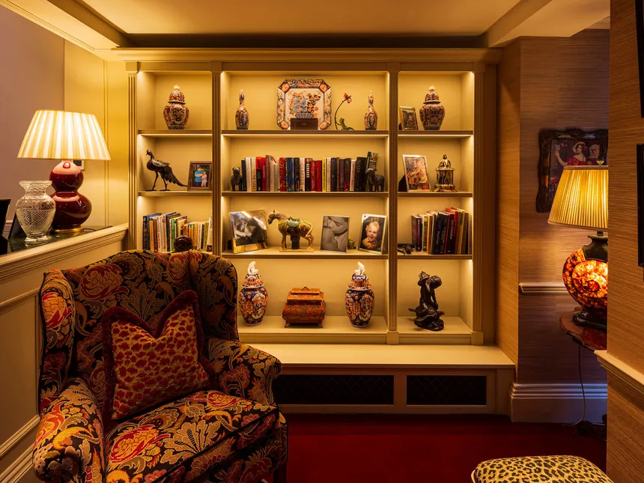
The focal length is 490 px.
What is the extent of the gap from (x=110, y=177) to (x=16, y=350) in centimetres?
152

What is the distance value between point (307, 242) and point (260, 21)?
149 cm

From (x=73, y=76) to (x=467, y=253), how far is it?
2.85m

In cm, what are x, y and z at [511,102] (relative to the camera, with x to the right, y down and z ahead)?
(113, -82, 293)

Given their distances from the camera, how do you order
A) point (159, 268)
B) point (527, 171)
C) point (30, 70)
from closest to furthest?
point (159, 268)
point (527, 171)
point (30, 70)

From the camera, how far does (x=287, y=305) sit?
3.35 meters

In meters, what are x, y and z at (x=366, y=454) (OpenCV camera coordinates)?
(0.23, 1.10, 2.54)

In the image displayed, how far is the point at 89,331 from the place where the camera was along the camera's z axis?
1.94 metres

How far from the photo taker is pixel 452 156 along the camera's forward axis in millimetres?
3504

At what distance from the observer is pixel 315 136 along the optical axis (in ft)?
11.0

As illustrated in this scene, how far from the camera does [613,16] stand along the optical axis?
1.75 metres

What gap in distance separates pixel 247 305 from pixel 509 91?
2135 mm

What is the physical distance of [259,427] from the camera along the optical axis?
70.8 inches

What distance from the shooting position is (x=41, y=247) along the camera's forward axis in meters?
2.31

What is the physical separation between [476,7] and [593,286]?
159 centimetres

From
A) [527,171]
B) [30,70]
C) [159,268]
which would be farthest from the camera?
[30,70]

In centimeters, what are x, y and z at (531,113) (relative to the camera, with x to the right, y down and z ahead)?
(119, -73, 280)

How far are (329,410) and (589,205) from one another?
6.00 feet

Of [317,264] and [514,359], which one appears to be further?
[317,264]

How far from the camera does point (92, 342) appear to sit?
1.93 metres

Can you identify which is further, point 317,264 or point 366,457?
point 317,264

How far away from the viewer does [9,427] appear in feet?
6.86

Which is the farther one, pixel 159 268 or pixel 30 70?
pixel 30 70
